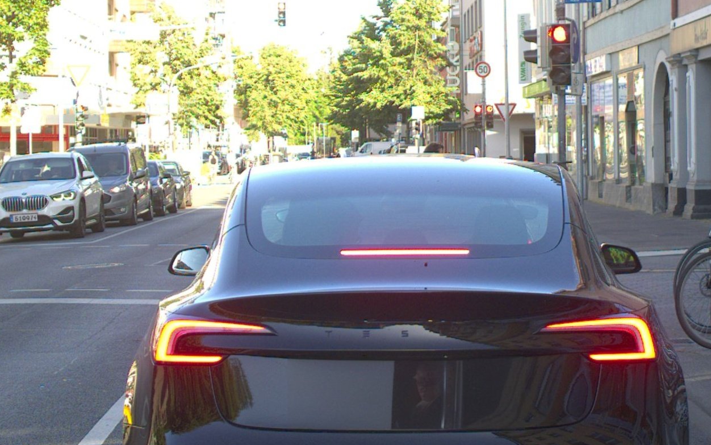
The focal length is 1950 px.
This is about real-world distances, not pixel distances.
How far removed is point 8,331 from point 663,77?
29352mm

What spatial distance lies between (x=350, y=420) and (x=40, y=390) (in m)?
6.71

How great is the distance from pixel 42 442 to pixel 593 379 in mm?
4900

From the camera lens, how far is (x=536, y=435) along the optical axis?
580 cm

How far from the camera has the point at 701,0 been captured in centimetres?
3844

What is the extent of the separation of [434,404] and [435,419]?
2.4 inches

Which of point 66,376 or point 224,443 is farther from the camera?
point 66,376

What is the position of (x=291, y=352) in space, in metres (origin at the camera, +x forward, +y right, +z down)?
(5.78, -0.19, 0.38)

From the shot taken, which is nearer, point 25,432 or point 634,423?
point 634,423

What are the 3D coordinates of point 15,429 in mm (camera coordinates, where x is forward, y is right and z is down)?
(10459, -1817, 1096)

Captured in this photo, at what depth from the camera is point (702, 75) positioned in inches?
1526

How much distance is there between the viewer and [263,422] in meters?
5.76

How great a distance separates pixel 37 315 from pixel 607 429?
12357 millimetres

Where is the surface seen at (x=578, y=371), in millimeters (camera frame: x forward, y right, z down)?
(5755, 659, 439)

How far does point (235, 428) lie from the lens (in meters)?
5.69

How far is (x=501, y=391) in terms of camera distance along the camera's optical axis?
5619 millimetres

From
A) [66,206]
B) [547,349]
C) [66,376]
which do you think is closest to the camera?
[547,349]

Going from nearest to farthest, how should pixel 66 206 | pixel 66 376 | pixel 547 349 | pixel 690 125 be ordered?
pixel 547 349
pixel 66 376
pixel 66 206
pixel 690 125

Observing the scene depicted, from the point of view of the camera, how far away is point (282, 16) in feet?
212

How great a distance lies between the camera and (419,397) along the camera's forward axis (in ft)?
18.9

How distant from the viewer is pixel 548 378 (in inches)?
224

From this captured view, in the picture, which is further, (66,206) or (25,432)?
(66,206)

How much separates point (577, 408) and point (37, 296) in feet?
47.7
